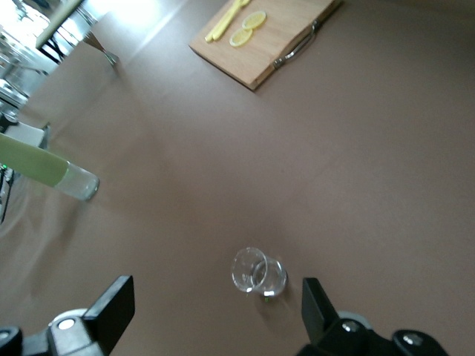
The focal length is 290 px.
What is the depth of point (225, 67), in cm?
62.0
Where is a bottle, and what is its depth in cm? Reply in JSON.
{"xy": [33, 162], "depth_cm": 61.1}
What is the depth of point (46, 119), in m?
1.223
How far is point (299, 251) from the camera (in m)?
0.367
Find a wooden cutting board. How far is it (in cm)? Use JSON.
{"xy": [248, 63], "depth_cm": 58.1}
